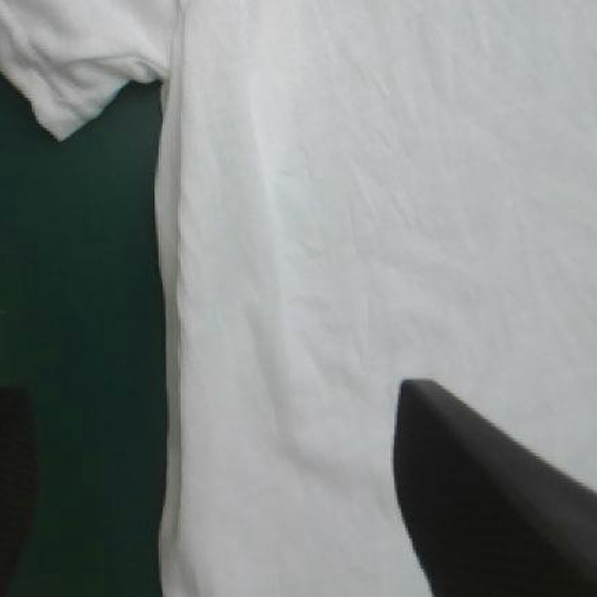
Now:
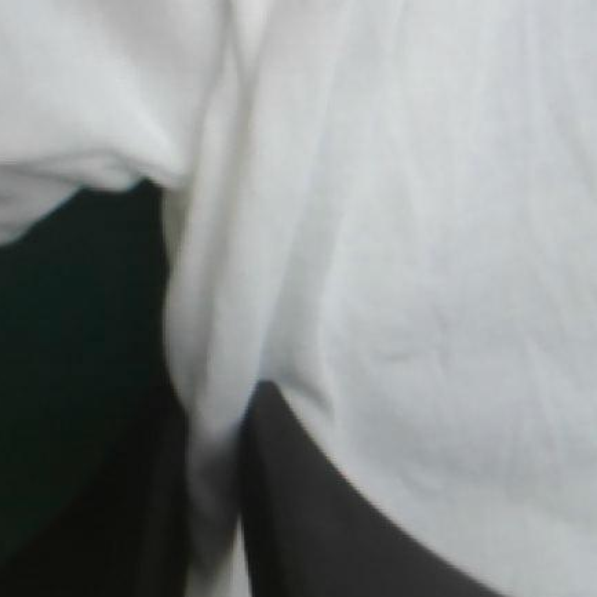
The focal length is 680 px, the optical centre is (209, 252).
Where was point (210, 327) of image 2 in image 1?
[175, 156]
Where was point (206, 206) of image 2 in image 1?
[169, 102]
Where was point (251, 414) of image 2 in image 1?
on the gripper
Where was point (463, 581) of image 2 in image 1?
on the gripper
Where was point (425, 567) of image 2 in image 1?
on the gripper
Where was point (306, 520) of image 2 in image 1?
on the gripper
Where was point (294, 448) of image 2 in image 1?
on the gripper
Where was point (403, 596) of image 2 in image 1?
on the gripper
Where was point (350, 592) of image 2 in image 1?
on the gripper
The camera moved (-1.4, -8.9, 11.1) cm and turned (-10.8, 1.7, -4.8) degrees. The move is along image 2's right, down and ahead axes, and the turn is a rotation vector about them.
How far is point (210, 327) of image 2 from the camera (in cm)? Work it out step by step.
Match in image 1: (175, 156)
Lens distortion: small
Corrected for the turn = (175, 156) rotated by (10.8, -1.7, 4.8) degrees = (167, 16)
Parallax in y = 16 - 327 = -311 px
Pixels from centre = 16 - 252 = -236 px
Depth = (focal length × move down - pixels from centre × move ahead) / parallax = (680 × (-8.9) - (-236) × 11.1) / (-311) = (-6052 - (-2619.6)) / (-311) = -3432.4 / (-311) = 11.0 cm
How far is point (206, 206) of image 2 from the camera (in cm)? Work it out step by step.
Match in image 1: (169, 102)
Lens distortion: small
Corrected for the turn = (169, 102) rotated by (10.8, -1.7, 4.8) degrees = (165, -44)
Parallax in y = -44 - 206 = -250 px
Pixels from centre = -44 - 252 = -296 px
Depth = (focal length × move down - pixels from centre × move ahead) / parallax = (680 × (-8.9) - (-296) × 11.1) / (-250) = (-6052 - (-3285.6)) / (-250) = -2766.4 / (-250) = 11.1 cm
